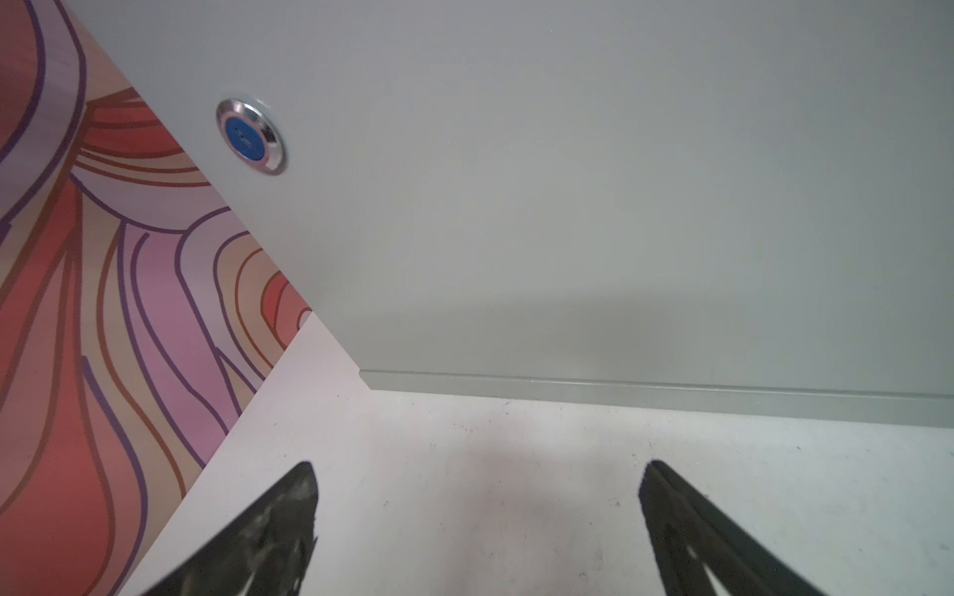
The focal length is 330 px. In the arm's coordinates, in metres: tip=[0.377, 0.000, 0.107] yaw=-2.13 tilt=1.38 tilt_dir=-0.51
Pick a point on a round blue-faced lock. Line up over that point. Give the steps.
Round blue-faced lock: pixel (243, 135)
Where the gripper would land: (530, 584)
Gap right in the picture ≈ -0.072 m
Gap up in the picture ≈ 0.094 m
Picture right, in the arm's axes = (cos(yaw), sin(yaw)) = (cos(-2.13), sin(-2.13)) = (-0.531, -0.848)
Picture up, in the arm's axes = (-sin(yaw), cos(yaw)) = (0.848, -0.531)
Move = gap right * picture right + gap up * picture up = -0.072 * (-0.531, -0.848) + 0.094 * (0.848, -0.531) = (0.118, 0.011) m
New position = tip + move = (0.377, 0.000) + (0.118, 0.011) = (0.495, 0.011) m
Distance to move = sqrt(0.118^2 + 0.011^2) = 0.119 m
Lined up before moving (within 0.02 m)? 0.119 >= 0.02, so no
